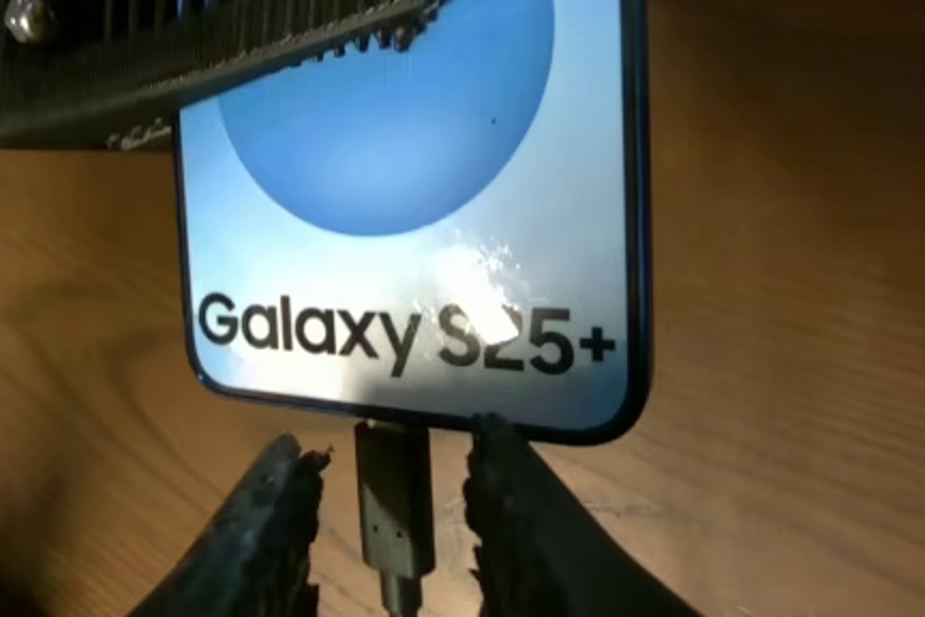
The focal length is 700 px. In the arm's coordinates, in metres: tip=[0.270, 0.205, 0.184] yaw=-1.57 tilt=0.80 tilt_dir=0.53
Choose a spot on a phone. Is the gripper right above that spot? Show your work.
Phone: pixel (412, 204)
Spot straight below the gripper: (399, 484)
Gap right in the picture ≈ 0.009 m
Gap up in the picture ≈ 0.038 m
Picture right, in the arm's axes = (cos(yaw), sin(yaw)) = (cos(-1.57), sin(-1.57)) = (0.001, -1.000)
Picture up, in the arm's axes = (-sin(yaw), cos(yaw)) = (1.000, 0.001)
Move = gap right * picture right + gap up * picture up = 0.009 * (0.001, -1.000) + 0.038 * (1.000, 0.001) = (0.038, -0.009) m
Target = tip + move = (0.270, 0.205) + (0.038, -0.009) = (0.308, 0.196) m
Distance to move = sqrt(0.038^2 + (-0.009)^2) = 0.039 m
Lined up (within 0.02 m)? 0.039 >= 0.02, so no
